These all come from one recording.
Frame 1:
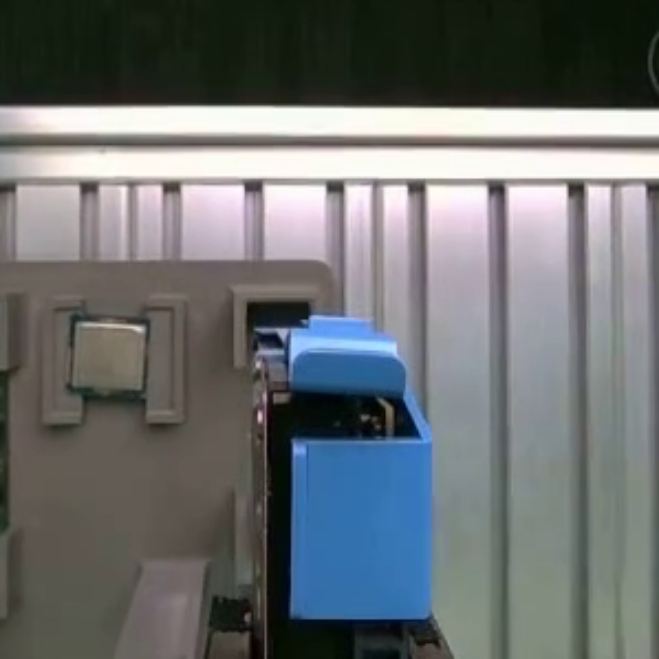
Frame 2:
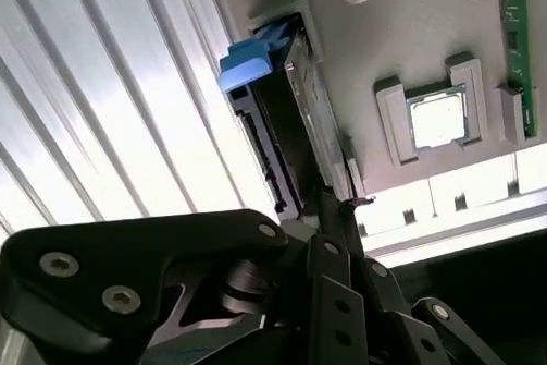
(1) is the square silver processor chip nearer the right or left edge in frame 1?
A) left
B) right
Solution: A)
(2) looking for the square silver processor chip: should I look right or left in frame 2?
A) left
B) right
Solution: B)
